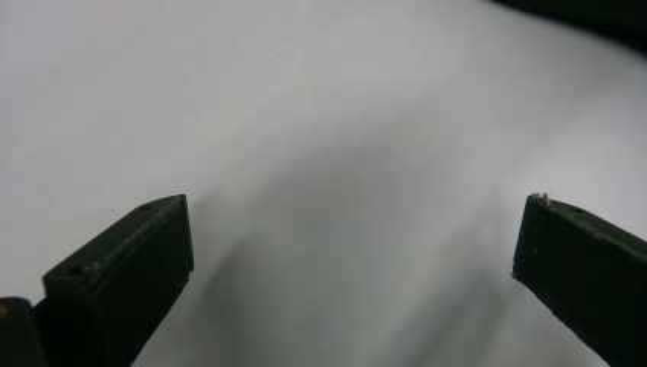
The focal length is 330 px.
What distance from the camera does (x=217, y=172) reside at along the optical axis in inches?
5.16

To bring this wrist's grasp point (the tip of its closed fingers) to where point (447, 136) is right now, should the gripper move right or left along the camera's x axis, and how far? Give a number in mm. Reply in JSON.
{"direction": "right", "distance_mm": 41}

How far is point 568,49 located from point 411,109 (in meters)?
0.08

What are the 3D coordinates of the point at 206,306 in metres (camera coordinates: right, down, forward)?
(-0.040, 0.042, 0.113)

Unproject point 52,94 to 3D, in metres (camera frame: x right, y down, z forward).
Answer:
(-0.121, -0.040, 0.146)

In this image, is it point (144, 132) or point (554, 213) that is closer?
point (554, 213)

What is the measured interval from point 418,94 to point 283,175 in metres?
0.07

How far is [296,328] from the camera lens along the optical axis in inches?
4.33

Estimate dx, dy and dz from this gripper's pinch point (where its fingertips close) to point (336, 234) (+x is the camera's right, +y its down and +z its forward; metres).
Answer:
(-0.005, 0.011, 0.007)

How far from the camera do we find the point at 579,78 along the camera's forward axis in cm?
14.2

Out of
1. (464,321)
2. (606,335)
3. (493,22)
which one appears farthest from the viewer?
(493,22)

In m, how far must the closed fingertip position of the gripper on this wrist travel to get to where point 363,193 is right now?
0.01

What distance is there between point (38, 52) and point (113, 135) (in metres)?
0.07

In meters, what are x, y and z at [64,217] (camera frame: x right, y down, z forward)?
(-0.100, 0.013, 0.126)

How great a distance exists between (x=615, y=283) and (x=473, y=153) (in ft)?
0.24

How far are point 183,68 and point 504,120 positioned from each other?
0.462 ft

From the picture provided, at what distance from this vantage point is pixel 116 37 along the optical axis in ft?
0.51

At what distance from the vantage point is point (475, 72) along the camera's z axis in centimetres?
14.5

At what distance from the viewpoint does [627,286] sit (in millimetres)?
63

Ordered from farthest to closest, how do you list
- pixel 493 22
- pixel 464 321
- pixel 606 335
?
pixel 493 22 > pixel 464 321 > pixel 606 335

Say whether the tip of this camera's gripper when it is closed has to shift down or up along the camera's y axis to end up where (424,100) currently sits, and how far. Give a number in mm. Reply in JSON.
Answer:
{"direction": "up", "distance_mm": 43}

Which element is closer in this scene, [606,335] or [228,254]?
[606,335]

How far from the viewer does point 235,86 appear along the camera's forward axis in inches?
5.72

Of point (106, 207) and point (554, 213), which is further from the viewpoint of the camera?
point (106, 207)

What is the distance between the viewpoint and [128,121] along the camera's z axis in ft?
0.46

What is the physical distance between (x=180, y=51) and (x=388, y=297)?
0.456 ft

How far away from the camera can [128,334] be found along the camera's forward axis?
64mm
